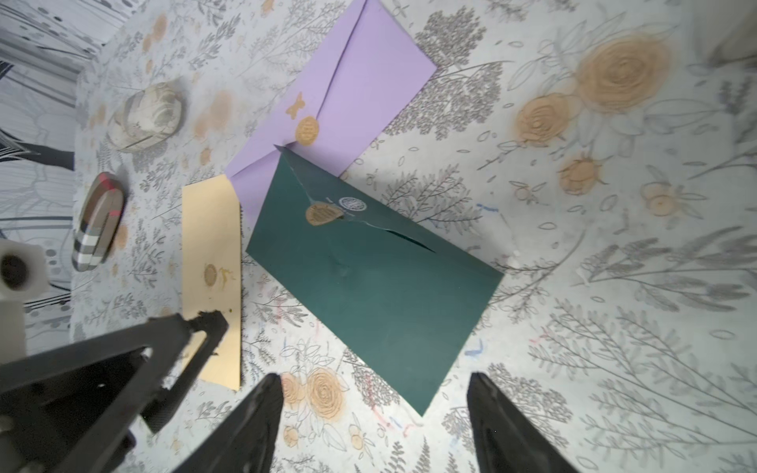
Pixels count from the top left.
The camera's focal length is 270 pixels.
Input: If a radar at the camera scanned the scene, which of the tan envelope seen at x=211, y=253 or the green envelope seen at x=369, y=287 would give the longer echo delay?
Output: the tan envelope
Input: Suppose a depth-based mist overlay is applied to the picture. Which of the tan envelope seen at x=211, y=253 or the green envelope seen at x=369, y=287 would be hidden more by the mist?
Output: the tan envelope
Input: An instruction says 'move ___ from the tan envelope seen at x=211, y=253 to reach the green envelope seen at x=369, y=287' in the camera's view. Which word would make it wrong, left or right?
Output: left
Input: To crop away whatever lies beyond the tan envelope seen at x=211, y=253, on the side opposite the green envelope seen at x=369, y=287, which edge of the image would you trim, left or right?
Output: left
